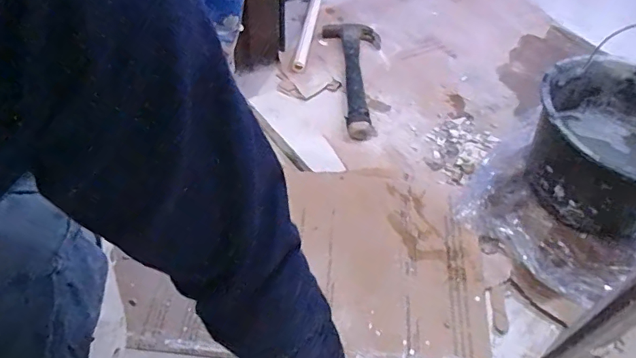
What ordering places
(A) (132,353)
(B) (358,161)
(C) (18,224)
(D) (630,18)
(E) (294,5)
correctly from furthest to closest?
(D) (630,18) > (E) (294,5) > (B) (358,161) > (A) (132,353) > (C) (18,224)

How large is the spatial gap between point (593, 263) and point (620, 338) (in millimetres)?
301

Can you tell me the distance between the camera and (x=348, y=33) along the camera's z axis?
0.98m

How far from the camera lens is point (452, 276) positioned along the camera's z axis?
642 millimetres

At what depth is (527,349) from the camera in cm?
60.3

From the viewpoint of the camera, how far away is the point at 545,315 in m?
0.62

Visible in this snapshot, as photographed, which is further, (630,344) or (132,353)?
(132,353)

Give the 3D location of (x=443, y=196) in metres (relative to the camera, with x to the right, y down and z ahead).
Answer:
(0.194, 0.025, 0.717)

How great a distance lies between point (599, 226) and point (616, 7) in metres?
0.95

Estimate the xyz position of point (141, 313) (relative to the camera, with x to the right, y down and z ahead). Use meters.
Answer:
(-0.232, 0.175, 0.627)

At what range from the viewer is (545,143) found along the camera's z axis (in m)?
0.66

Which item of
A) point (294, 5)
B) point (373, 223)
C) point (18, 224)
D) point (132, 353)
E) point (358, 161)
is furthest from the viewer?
point (294, 5)

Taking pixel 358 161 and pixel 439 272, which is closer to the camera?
pixel 439 272

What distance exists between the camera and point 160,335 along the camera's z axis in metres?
0.61

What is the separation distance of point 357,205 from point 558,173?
0.966ft

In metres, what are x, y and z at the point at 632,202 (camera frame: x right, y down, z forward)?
(0.406, 0.029, 0.600)

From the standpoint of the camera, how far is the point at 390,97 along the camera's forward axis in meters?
0.87

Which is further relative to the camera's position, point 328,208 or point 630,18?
point 630,18

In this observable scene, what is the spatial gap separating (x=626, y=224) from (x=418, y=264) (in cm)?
28.9

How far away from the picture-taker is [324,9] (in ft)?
3.54

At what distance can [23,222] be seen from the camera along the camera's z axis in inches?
14.39

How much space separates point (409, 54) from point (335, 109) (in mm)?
254

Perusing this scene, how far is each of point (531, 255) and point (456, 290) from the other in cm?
12.7
